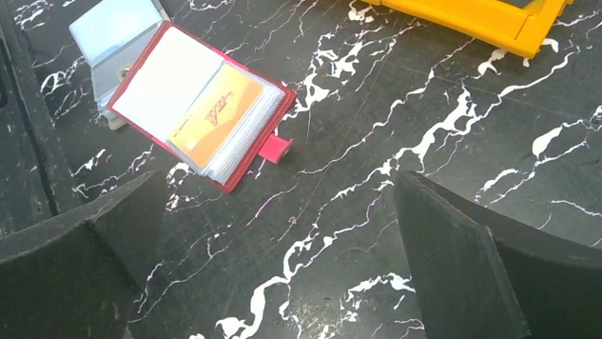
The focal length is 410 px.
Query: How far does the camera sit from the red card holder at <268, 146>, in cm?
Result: I'd estimate 34.9 centimeters.
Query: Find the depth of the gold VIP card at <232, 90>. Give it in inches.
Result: That's 14.2 inches.
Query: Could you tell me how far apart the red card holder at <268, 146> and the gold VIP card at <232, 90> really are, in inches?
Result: That's roughly 2.3 inches.
